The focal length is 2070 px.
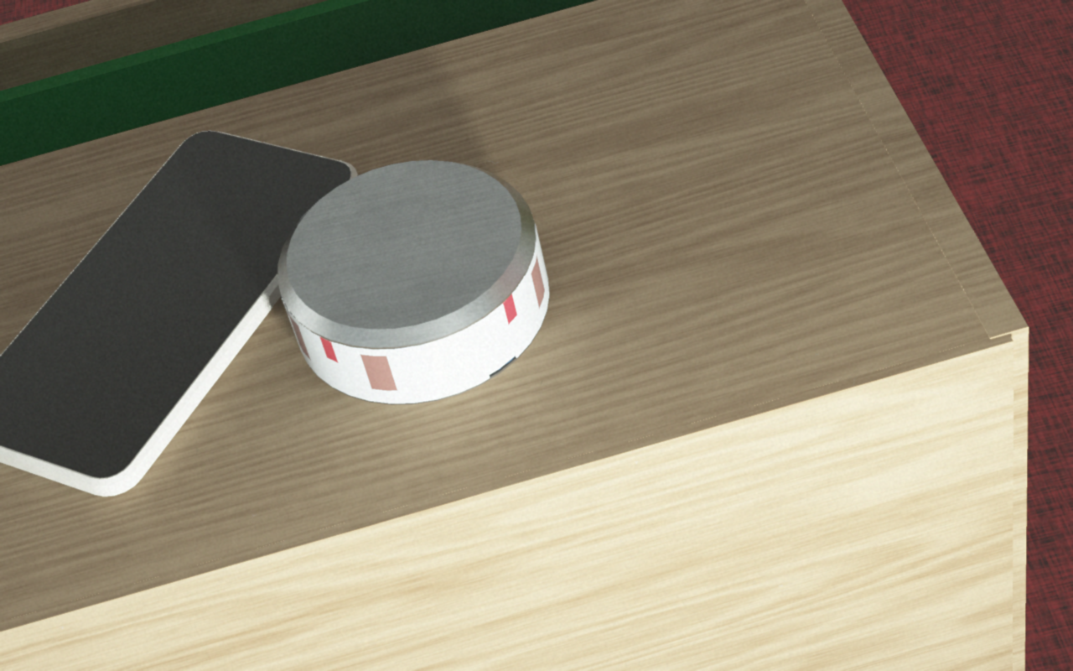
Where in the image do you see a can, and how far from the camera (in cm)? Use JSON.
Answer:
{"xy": [414, 282], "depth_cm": 65.0}

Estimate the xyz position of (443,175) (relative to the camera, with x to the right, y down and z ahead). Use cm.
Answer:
(-3.1, -5.3, 68.2)

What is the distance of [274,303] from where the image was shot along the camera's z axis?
70.2 cm

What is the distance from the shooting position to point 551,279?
690mm

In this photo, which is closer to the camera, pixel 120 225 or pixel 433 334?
pixel 433 334

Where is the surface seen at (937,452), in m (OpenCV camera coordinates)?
(0.130, 0.038, 0.668)

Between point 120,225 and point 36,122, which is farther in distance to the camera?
point 36,122

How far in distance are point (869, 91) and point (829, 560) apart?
0.545 feet

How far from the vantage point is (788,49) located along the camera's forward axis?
75.2cm

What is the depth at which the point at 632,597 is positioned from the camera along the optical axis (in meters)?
0.69

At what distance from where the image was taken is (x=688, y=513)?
2.169 ft

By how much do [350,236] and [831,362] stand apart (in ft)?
0.52

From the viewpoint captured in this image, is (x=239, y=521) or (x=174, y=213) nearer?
(x=239, y=521)

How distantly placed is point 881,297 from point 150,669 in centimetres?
26.1

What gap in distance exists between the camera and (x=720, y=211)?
27.54 inches

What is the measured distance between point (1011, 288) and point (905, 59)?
0.49m

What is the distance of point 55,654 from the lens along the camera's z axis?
0.64 meters

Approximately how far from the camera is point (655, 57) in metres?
0.76
